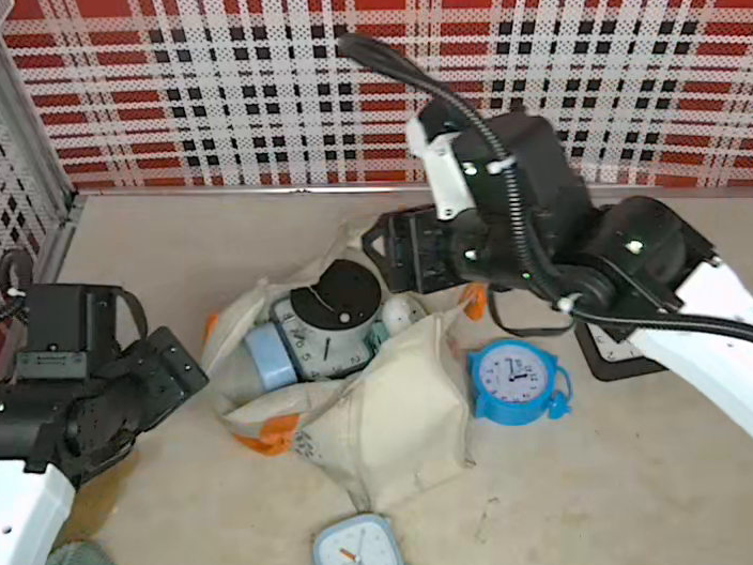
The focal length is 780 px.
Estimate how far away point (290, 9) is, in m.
1.031
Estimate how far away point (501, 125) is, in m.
0.520
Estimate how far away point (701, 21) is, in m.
1.056
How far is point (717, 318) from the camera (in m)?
0.454
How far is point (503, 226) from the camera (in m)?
0.523
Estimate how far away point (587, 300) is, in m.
0.472
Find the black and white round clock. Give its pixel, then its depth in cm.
(339, 302), 92.3 cm
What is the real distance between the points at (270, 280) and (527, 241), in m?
0.422
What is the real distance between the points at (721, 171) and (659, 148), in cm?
11.1
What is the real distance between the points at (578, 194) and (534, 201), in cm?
4.0
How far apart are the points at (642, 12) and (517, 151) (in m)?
0.668
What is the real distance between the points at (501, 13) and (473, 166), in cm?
61.8
